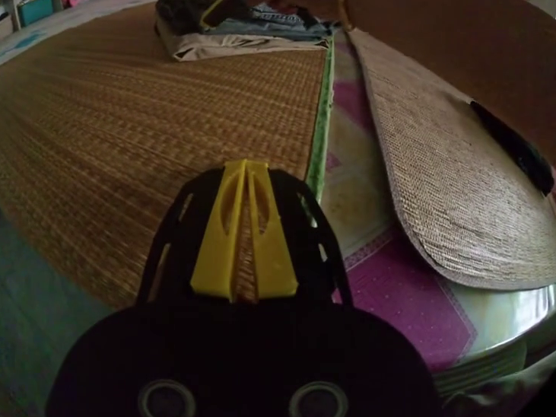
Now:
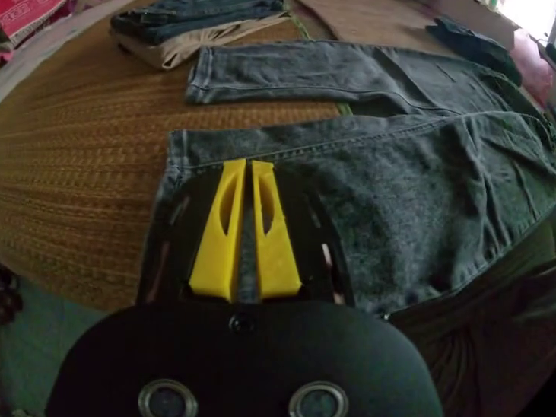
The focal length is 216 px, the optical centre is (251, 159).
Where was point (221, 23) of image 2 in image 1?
[250, 33]
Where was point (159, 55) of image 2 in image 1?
[176, 45]
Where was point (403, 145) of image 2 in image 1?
moved
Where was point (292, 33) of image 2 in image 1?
[316, 63]
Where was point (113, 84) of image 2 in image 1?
[134, 58]
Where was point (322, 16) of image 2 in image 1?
[362, 57]
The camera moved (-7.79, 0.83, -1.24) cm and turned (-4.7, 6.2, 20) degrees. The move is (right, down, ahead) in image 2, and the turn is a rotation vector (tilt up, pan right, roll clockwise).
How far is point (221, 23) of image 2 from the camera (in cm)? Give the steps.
In image 1: (250, 33)
Lens distortion: too large to triangulate
Estimated depth ≈ 39.8 cm
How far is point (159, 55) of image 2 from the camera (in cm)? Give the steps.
In image 1: (176, 45)
Lens distortion: too large to triangulate
Estimated depth ≈ 32.5 cm
